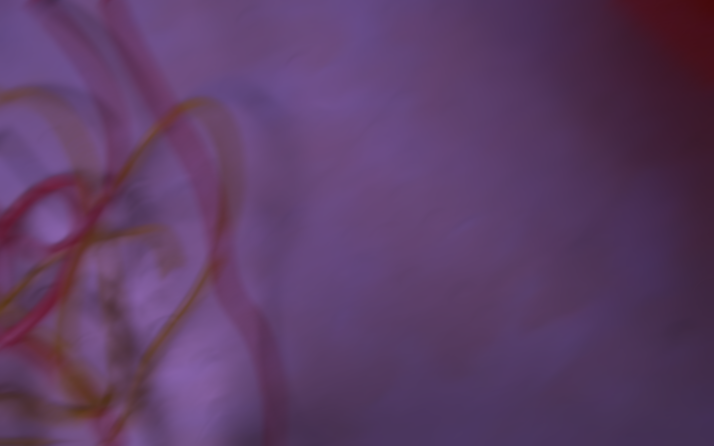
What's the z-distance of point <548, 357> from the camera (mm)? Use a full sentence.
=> From where the picture was taken, point <548, 357> is about 99 millimetres away.
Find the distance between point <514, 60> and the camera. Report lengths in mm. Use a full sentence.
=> The camera sees point <514, 60> at a depth of 92 millimetres.
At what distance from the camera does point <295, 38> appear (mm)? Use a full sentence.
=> In camera coordinates, point <295, 38> has a depth of 89 millimetres.
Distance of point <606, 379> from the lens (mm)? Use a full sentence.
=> The camera sees point <606, 379> at a depth of 100 millimetres.
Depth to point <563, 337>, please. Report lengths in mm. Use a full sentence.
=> The depth of point <563, 337> is 98 millimetres.
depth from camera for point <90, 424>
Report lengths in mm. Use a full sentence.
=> Point <90, 424> appears at a camera distance of 93 millimetres.
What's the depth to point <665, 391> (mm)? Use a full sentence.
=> Relative to the camera, point <665, 391> sits at a depth of 101 millimetres.
